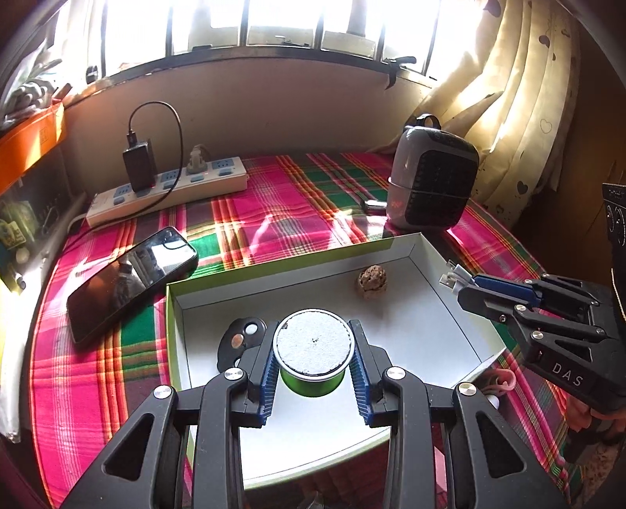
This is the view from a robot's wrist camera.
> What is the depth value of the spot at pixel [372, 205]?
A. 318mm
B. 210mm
A. 318mm
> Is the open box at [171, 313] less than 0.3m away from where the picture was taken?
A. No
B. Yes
B. Yes
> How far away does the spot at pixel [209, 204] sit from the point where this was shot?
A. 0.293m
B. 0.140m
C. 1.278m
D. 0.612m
A. 0.293m
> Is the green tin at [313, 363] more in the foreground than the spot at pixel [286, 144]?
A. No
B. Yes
B. Yes
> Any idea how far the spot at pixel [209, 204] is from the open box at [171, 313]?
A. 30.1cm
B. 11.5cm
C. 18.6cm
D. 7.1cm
C. 18.6cm
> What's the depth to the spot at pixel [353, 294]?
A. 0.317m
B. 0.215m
B. 0.215m
